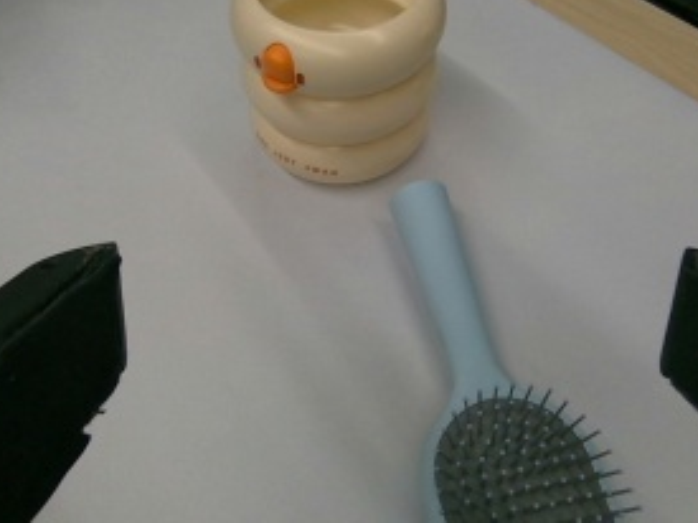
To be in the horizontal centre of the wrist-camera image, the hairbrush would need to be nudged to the left.
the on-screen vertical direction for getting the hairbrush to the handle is up
